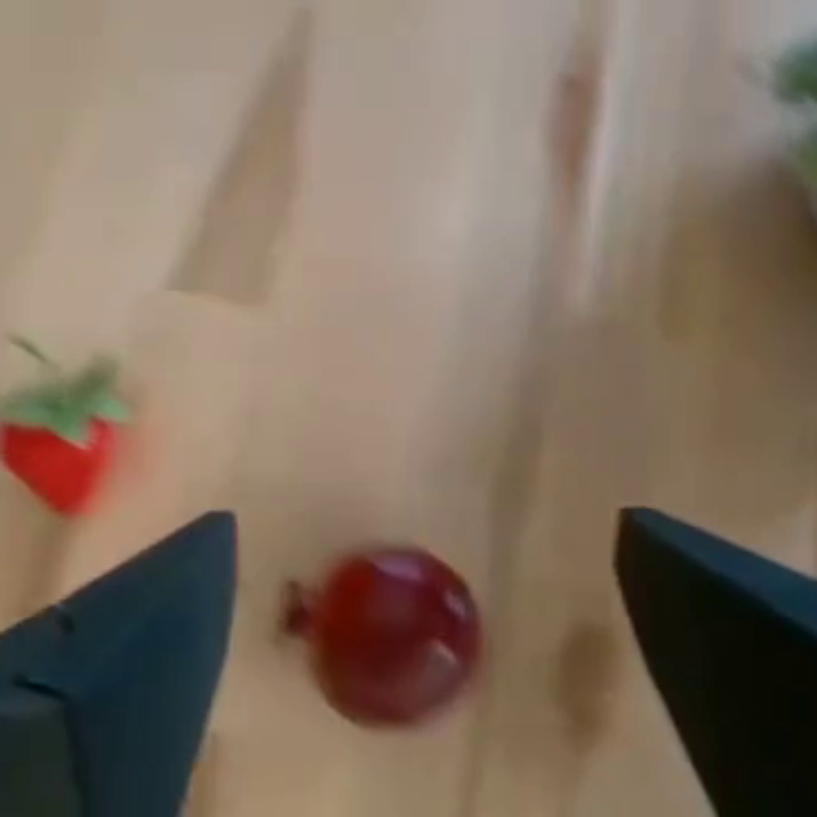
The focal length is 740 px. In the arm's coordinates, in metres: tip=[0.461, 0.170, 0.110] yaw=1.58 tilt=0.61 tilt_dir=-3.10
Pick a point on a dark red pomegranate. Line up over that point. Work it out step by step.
Dark red pomegranate: at (391, 636)
Where the gripper would land: (421, 560)
Offset right in the picture ≈ -0.007 m
Offset up in the picture ≈ -0.018 m
Picture right, in the arm's axes = (cos(yaw), sin(yaw)) = (cos(1.58), sin(1.58)) = (-0.009, 1.000)
Picture up, in the arm's axes = (-sin(yaw), cos(yaw)) = (-1.000, -0.009)
Move = offset right · picture right + offset up · picture up = -0.007 · (-0.009, 1.000) + (-0.018) · (-1.000, -0.009) = (0.018, -0.007) m
New position = tip + move = (0.461, 0.170) + (0.018, -0.007) = (0.479, 0.163) m
Length of the move = √(0.018² + (-0.007)²) = 0.019 m
Lined up before the move (within 0.02 m)? 0.019 < 0.02, so yes
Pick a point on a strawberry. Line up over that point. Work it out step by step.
Strawberry: at (55, 445)
Where the gripper would land: (421, 560)
Offset right in the picture ≈ -0.097 m
Offset up in the picture ≈ 0.030 m
Picture right, in the arm's axes = (cos(yaw), sin(yaw)) = (cos(1.58), sin(1.58)) = (-0.009, 1.000)
Picture up, in the arm's axes = (-sin(yaw), cos(yaw)) = (-1.000, -0.009)
Move = offset right · picture right + offset up · picture up = -0.097 · (-0.009, 1.000) + 0.030 · (-1.000, -0.009) = (-0.029, -0.097) m
New position = tip + move = (0.461, 0.170) + (-0.029, -0.097) = (0.432, 0.073) m
Length of the move = √((-0.029)² + (-0.097)²) = 0.101 m
Lined up before the move (within 0.02 m)? 0.101 ≥ 0.02, so no
